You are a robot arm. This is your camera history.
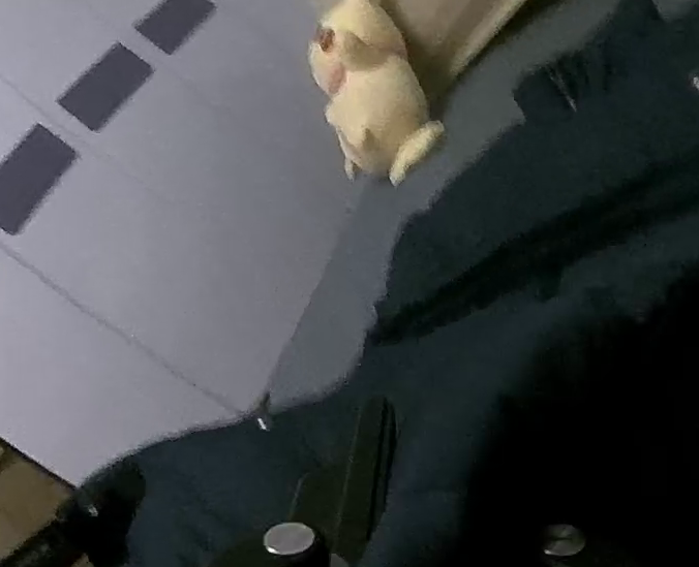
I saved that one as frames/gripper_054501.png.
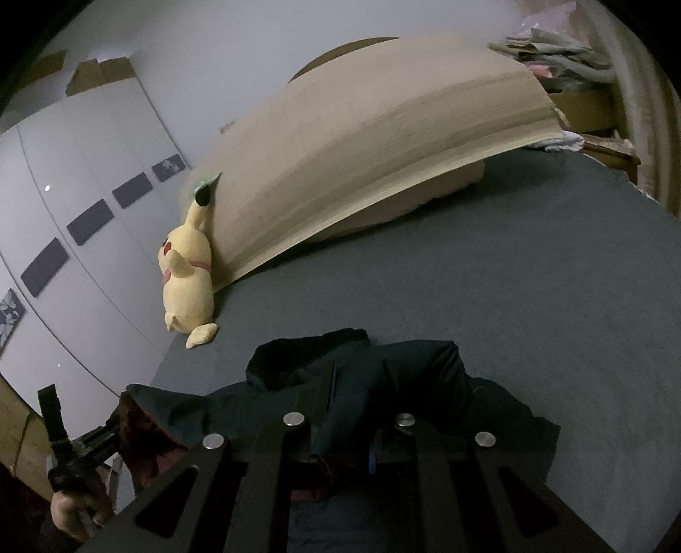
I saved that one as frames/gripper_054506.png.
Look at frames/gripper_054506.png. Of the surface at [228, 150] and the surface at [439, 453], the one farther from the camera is the surface at [228, 150].
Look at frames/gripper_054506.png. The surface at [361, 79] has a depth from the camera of 0.39 m.
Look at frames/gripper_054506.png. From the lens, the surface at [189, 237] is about 0.58 m away.
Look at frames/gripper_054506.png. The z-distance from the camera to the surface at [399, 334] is 0.34 m.
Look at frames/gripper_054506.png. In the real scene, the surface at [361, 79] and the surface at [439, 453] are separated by 0.59 m, point to point.
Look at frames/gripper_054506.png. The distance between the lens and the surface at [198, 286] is 0.58 m.
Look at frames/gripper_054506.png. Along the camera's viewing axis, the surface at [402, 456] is 0.07 m out.
